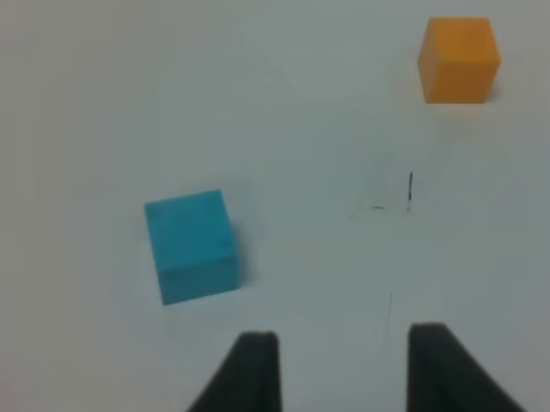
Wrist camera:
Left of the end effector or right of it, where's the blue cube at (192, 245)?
Left

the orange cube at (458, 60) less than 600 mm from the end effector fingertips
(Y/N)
Y

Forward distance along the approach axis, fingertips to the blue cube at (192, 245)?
223 mm

